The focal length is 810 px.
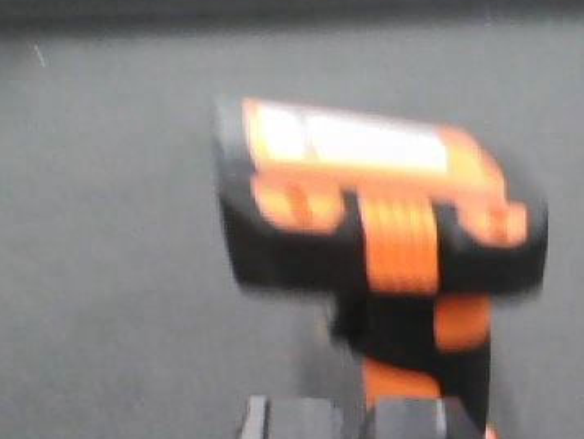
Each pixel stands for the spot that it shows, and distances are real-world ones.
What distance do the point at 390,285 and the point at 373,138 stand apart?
0.153ft

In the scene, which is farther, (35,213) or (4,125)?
(4,125)

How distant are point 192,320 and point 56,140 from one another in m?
0.27

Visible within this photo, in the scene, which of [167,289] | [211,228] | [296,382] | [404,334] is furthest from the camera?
[211,228]

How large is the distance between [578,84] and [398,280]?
1.623 ft

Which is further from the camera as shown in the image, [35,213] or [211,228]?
[35,213]

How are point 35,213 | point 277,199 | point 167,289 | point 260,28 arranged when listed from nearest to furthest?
point 277,199 < point 167,289 < point 35,213 < point 260,28

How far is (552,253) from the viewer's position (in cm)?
47.0

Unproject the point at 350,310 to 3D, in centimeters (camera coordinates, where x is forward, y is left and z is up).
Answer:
(26.5, -1.9, -3.0)

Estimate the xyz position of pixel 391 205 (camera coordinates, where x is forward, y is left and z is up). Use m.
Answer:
(0.218, -0.027, 0.004)

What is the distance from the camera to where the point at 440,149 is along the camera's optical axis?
0.793ft

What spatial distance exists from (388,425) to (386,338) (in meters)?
0.16

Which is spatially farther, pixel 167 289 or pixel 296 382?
pixel 167 289

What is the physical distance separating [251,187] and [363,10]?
0.64 metres

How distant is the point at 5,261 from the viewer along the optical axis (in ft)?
1.71

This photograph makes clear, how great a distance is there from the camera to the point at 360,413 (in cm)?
38.5

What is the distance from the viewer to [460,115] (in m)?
0.63

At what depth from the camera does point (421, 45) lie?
0.75 m

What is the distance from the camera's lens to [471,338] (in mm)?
260

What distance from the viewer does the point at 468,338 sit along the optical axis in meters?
0.26

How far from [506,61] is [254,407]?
2.119ft

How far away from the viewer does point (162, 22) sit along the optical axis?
842mm

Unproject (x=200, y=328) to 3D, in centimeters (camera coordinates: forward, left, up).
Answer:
(44.9, 5.0, -6.1)
